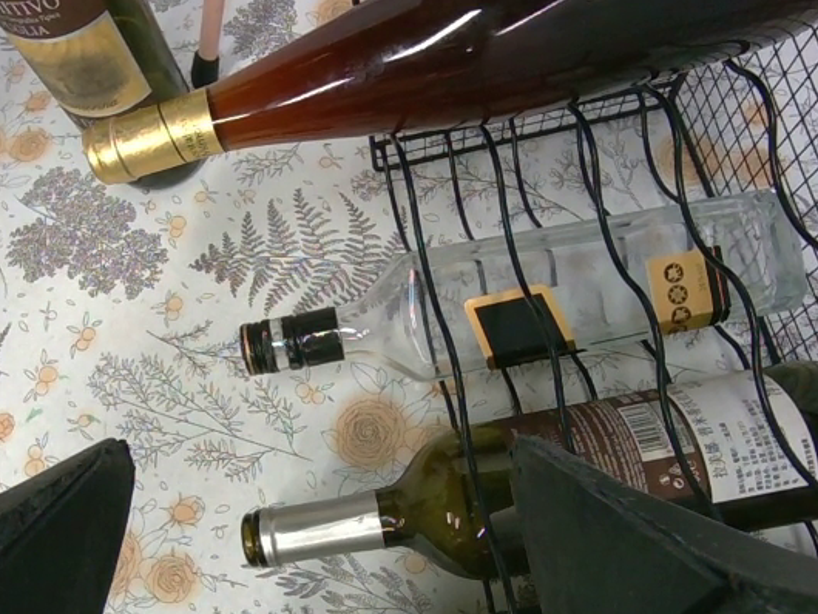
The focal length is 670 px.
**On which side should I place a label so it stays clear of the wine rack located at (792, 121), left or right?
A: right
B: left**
B

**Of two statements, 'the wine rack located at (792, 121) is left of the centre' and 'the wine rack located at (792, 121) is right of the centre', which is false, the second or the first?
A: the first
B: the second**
A

